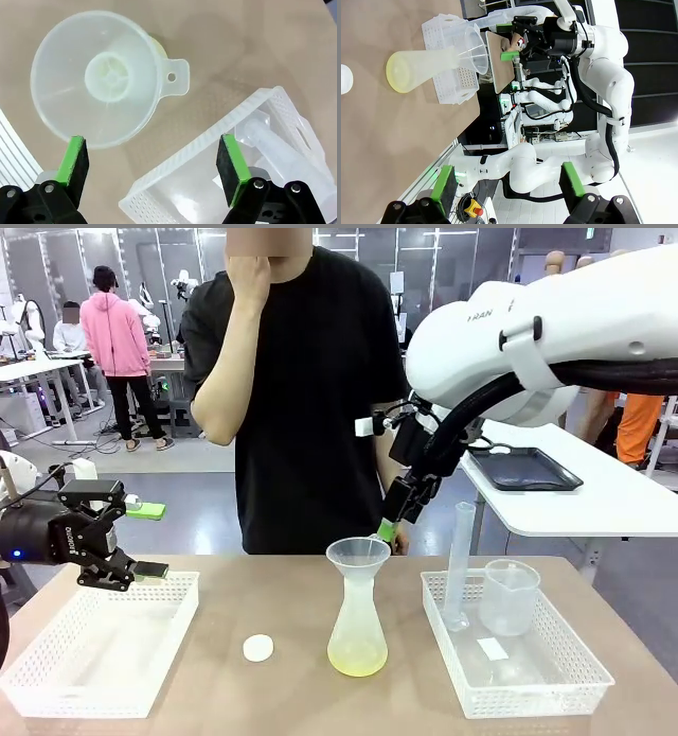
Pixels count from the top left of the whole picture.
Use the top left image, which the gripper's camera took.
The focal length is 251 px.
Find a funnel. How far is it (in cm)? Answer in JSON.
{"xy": [102, 77], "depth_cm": 22.9}
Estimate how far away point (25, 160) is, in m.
0.594
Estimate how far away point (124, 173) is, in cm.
41.3
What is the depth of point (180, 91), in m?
0.174
